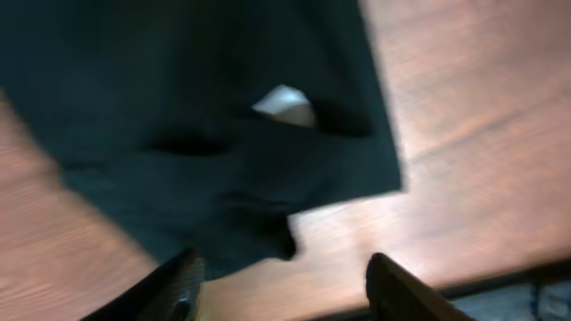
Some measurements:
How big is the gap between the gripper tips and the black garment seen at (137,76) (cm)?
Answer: About 16.7 centimetres from the black garment seen at (137,76).
